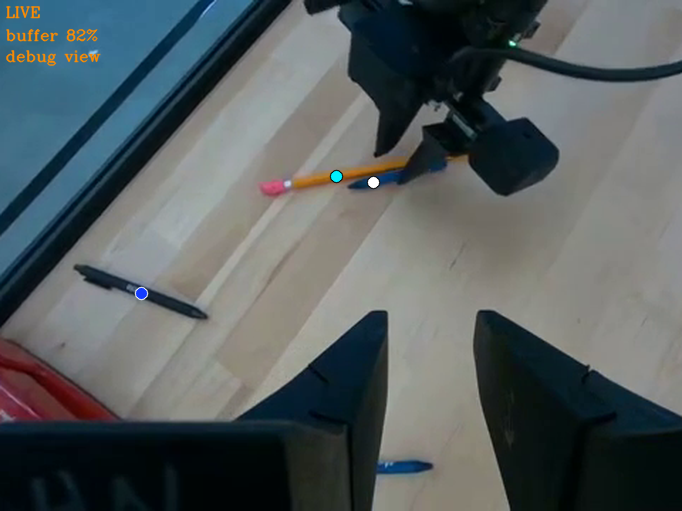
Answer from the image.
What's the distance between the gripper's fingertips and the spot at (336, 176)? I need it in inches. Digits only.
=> 12.7
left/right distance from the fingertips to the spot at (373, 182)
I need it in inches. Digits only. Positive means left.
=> +1.0
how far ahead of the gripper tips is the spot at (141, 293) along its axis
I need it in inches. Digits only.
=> 10.5
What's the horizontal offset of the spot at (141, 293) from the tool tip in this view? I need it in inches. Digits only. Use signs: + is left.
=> +8.9
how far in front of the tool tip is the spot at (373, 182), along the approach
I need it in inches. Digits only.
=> 12.2
